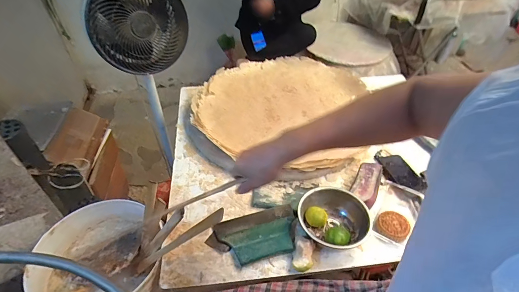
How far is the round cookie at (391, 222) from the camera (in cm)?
69.6
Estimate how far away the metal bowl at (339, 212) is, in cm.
69.5
